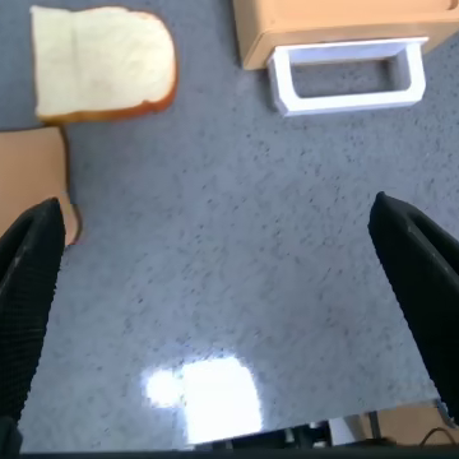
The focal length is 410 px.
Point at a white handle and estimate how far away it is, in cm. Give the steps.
Location: (400, 50)
Edge pixels: (271, 82), (423, 71)
Span in the image = √((423 - 271)² + (82 - 71)²) = 152 px
Real span ≈ 14.9 cm
Distance = focal length · real span / span in the image = 410 · 14.9 / 152 = 40.2 cm
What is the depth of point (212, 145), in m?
0.41
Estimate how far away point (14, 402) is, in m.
0.09
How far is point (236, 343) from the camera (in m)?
0.39
